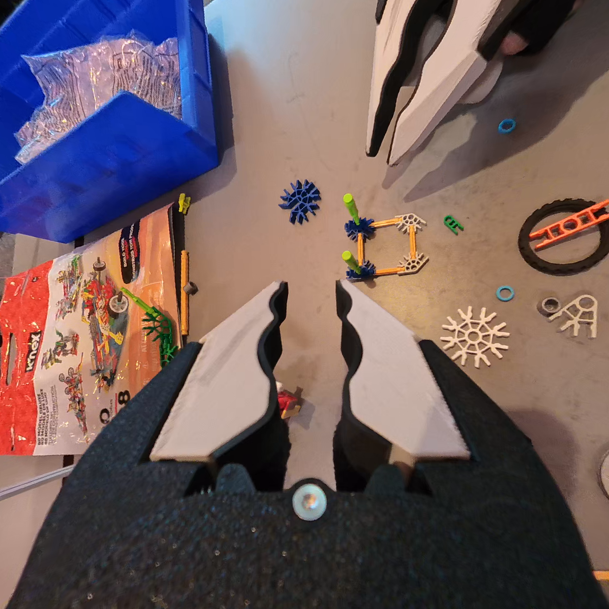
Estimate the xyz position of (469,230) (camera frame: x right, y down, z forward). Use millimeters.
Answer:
(112, -49, 196)

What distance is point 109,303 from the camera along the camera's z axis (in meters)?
0.337

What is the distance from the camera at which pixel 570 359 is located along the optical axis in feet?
0.524

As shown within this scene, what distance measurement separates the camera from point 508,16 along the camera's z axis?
127mm

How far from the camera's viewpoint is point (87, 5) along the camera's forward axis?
0.332 metres

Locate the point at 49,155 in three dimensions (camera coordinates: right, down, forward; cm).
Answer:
(-21.3, -12.4, 26.0)

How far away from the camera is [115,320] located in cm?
32.6

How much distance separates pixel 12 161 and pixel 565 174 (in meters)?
0.568

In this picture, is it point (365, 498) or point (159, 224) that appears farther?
point (159, 224)

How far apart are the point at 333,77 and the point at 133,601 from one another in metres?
0.336

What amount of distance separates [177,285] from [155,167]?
0.379ft

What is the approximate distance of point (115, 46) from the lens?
0.323m

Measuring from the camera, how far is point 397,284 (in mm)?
211

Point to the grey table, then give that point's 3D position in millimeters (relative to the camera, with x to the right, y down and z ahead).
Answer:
(306,78), at (3, -209, 282)

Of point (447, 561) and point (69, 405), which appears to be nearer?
point (447, 561)

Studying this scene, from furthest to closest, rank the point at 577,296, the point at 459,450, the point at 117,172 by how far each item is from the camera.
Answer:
the point at 117,172, the point at 577,296, the point at 459,450

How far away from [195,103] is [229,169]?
0.058 m

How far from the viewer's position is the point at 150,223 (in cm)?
31.5
